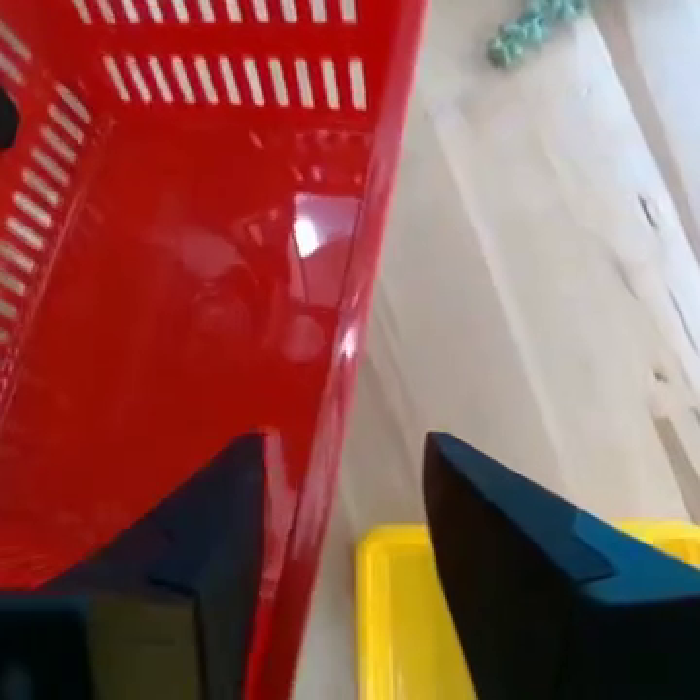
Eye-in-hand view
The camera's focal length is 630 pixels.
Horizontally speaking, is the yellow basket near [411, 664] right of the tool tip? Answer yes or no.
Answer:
yes
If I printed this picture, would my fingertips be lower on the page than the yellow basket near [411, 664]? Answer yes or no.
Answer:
no
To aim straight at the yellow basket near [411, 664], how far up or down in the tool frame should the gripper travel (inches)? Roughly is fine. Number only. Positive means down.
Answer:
6
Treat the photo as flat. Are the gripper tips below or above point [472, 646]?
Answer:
above
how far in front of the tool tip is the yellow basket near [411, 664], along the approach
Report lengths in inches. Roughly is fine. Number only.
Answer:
4
